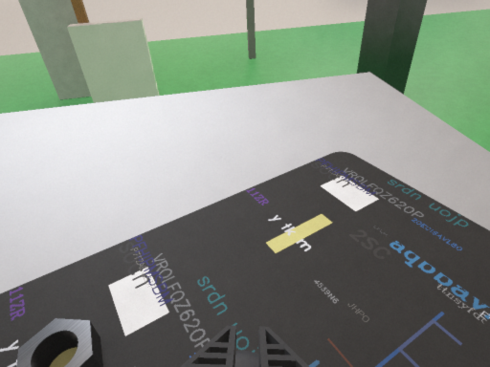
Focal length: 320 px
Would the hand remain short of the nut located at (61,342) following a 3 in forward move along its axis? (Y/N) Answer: N
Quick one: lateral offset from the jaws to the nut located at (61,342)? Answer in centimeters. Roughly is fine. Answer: 11 cm to the left
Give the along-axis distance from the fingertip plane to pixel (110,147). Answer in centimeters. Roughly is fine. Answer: 30 cm
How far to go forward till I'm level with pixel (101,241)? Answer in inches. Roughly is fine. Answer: 6 in
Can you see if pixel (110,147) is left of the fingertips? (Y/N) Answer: Y
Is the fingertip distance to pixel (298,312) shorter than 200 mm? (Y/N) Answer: Y
